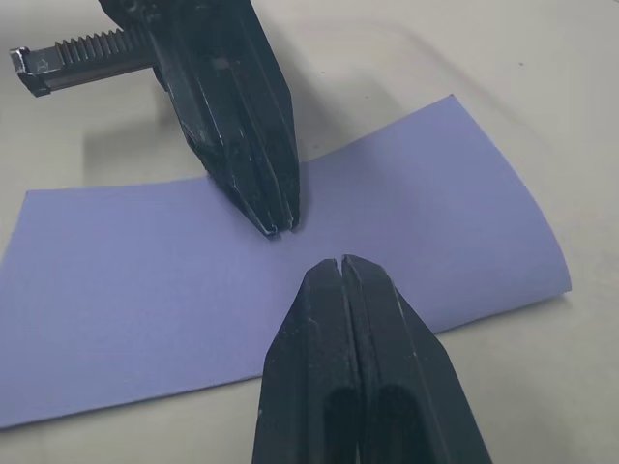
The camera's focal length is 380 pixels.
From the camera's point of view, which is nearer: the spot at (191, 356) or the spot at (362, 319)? The spot at (362, 319)
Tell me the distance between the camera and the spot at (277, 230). Roughly 4.2 in
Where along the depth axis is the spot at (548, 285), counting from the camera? Roughly 3.8 in
